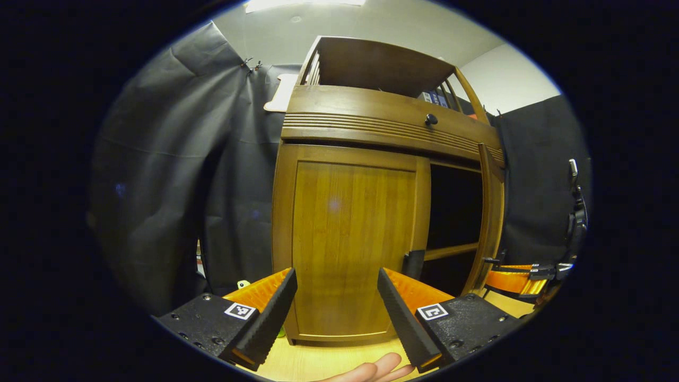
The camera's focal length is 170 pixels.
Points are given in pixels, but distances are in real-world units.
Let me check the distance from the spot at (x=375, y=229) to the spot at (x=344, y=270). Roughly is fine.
0.09 m

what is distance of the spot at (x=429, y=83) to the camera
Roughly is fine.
0.55 m

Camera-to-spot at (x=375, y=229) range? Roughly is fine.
0.25 m

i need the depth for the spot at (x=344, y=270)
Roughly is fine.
0.25 m

